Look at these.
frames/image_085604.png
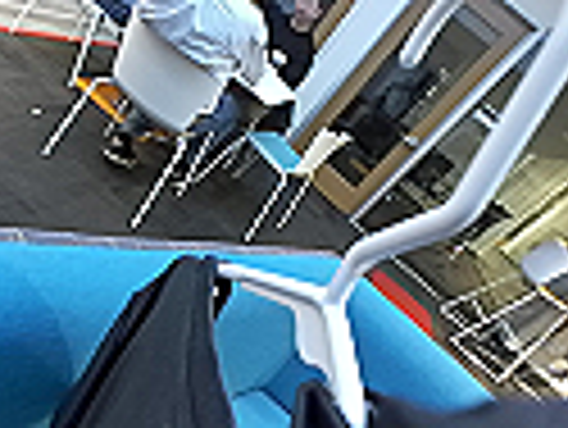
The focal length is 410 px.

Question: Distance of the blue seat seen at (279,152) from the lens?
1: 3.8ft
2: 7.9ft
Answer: 2

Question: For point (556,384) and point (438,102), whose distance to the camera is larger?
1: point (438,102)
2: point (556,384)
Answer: 1

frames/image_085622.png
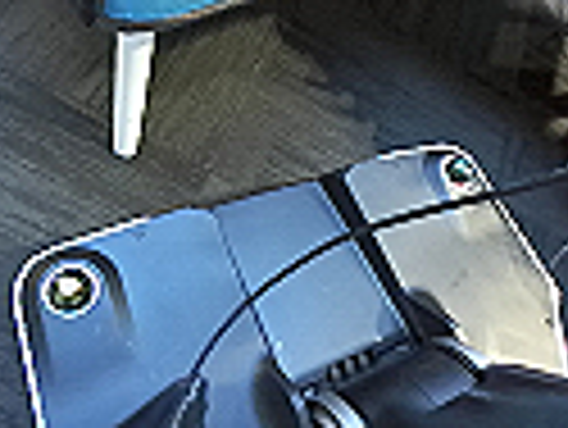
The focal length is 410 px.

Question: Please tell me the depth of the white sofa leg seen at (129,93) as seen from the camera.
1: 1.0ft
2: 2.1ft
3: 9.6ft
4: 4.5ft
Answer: 2

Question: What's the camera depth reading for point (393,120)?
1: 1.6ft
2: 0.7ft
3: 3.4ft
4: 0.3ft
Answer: 3

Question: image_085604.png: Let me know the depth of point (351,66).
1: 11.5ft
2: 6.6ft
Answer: 1

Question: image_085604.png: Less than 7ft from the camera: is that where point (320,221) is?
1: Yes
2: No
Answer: 2

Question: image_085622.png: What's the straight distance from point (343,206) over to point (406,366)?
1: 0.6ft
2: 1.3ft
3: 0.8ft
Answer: 3

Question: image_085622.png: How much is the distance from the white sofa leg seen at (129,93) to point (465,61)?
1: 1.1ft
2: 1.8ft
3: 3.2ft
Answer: 3

